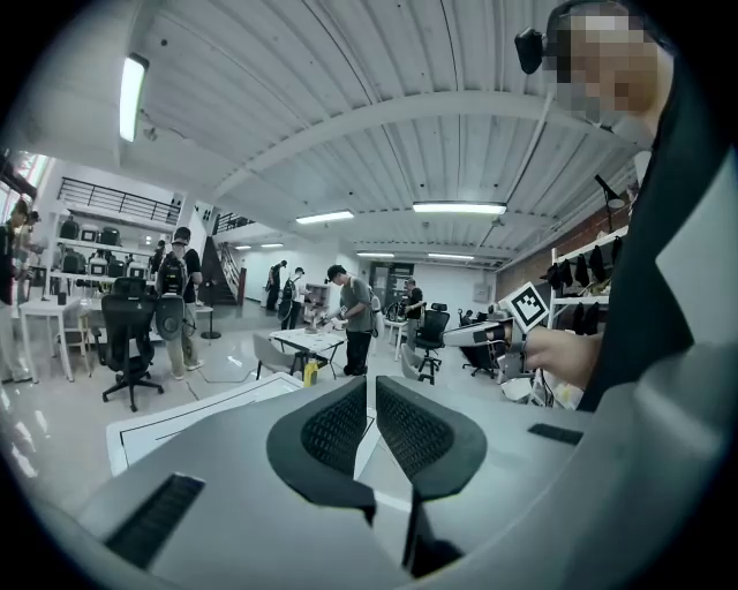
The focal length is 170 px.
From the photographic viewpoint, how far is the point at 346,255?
17.018 feet

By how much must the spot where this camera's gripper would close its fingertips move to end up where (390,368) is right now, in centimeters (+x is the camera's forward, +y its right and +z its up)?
(300.9, 36.6, -138.1)

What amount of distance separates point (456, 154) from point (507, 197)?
1.15 metres

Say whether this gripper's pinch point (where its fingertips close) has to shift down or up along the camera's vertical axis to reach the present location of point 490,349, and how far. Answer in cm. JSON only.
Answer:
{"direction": "down", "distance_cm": 4.8}

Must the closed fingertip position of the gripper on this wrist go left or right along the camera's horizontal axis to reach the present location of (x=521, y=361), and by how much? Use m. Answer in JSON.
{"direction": "right", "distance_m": 0.247}

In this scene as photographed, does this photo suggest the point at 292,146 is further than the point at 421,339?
No

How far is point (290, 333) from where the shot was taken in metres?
2.06

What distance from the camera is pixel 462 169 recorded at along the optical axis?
6.080 ft

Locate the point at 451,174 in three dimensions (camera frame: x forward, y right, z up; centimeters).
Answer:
(200.2, 111.2, 162.3)

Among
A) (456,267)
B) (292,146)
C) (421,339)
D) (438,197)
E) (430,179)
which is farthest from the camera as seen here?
(456,267)

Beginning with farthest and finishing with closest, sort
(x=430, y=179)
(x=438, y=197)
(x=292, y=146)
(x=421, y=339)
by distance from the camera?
(x=421, y=339) > (x=438, y=197) > (x=430, y=179) > (x=292, y=146)

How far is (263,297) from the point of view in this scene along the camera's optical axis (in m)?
5.24

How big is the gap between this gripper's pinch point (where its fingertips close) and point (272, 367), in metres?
1.83

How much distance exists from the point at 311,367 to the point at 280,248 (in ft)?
18.53

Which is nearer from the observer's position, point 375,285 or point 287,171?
point 287,171

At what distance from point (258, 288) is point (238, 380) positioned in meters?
4.31

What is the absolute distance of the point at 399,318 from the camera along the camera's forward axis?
366.8cm

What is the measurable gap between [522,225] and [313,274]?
5.41 metres

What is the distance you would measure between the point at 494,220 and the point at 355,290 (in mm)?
2383

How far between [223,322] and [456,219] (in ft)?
19.53

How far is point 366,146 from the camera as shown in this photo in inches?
68.85

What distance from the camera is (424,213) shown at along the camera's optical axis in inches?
126.14

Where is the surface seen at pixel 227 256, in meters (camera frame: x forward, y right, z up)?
(4.976, -4.928, 1.245)

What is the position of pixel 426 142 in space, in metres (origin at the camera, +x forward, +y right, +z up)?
(1.549, 0.624, 1.690)

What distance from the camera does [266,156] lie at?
5.720ft

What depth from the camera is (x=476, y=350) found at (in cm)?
27.4

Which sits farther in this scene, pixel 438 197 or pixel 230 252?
pixel 230 252
